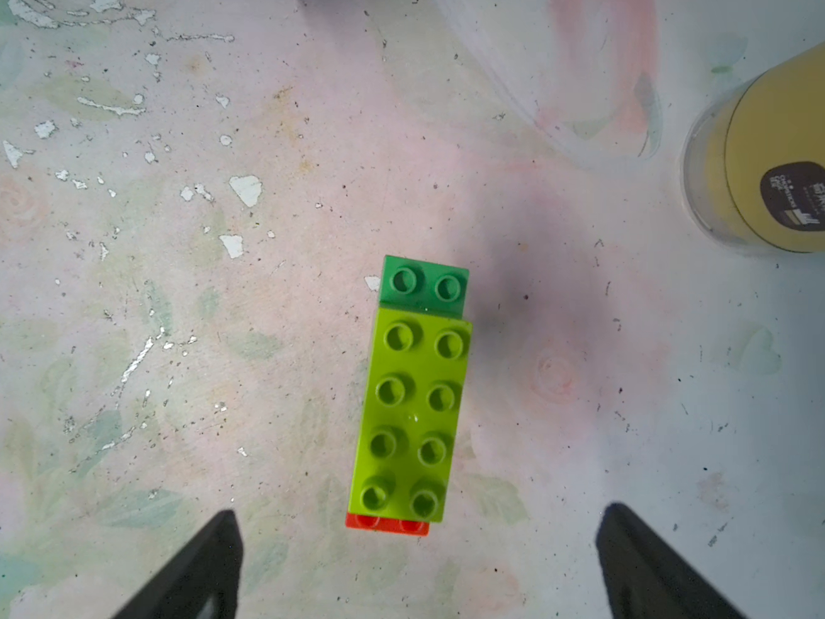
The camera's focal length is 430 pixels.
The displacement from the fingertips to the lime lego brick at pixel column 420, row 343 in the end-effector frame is 2 millimetres to the right, 1 millimetre up and 65 millimetres forward.
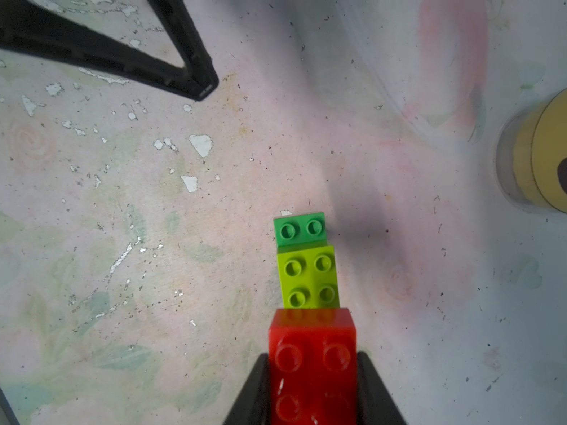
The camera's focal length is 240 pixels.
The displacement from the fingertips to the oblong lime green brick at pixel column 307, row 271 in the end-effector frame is 1 millimetre to the left, 20 millimetres up and 27 millimetres forward.
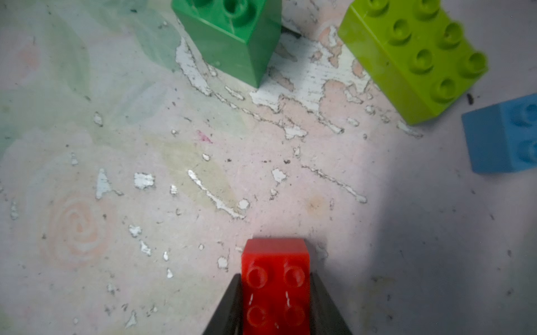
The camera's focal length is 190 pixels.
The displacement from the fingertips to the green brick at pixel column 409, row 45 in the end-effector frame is 61 millimetres to the right, 98 millimetres up and 37 millimetres forward.
